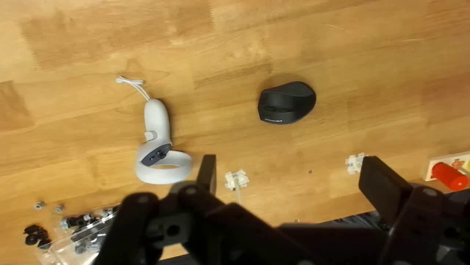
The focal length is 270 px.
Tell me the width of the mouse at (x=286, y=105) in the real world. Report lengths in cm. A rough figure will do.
Best guess: 7cm.
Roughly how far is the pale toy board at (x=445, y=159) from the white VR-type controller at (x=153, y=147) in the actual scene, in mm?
Best guess: 603mm.
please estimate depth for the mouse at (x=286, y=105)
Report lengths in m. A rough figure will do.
It's about 0.44m away.
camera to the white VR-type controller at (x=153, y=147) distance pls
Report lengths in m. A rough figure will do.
The camera is 0.44m from the white VR-type controller at (x=153, y=147).
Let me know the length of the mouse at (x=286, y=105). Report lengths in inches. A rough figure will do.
Maybe 4in.
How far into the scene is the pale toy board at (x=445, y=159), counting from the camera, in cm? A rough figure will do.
I'd say 58cm.
